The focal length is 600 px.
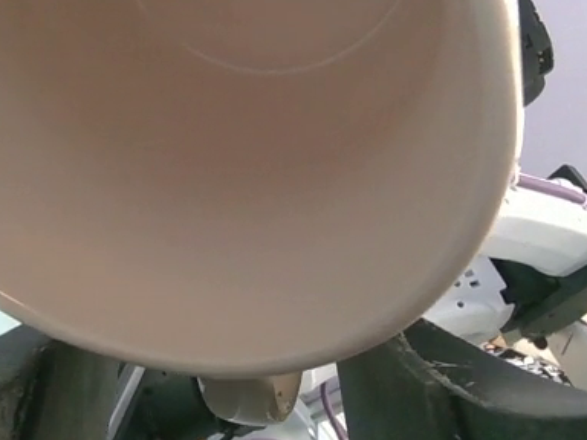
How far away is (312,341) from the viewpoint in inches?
3.40

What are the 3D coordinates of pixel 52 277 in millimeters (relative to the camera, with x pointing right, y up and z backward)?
(-41, -10, -97)

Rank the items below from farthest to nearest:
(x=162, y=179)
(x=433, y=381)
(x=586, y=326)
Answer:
(x=586, y=326)
(x=162, y=179)
(x=433, y=381)

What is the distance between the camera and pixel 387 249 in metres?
0.089

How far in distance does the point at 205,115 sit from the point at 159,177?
2.0 cm

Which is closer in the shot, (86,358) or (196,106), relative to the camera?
(86,358)

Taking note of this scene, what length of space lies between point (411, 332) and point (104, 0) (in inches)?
3.68

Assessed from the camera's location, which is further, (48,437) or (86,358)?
(86,358)

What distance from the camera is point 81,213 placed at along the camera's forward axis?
10.8 cm

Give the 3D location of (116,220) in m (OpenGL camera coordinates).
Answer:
(-0.033, 0.000, -0.111)

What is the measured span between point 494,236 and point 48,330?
1.236 feet

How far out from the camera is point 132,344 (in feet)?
0.304

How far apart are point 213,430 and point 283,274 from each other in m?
0.448

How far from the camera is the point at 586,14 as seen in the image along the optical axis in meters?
0.694

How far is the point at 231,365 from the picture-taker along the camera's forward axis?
9.0cm

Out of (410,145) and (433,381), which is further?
(410,145)

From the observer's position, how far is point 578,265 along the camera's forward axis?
47.7 cm

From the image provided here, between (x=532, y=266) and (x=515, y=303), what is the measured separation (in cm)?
3.8

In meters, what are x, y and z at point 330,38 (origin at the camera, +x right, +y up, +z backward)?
(0.008, 0.040, -0.133)

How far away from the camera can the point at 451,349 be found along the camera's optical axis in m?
0.093

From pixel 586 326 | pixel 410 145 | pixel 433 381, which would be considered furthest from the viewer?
pixel 586 326

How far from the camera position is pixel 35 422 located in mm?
80

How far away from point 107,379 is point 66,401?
0.030 meters
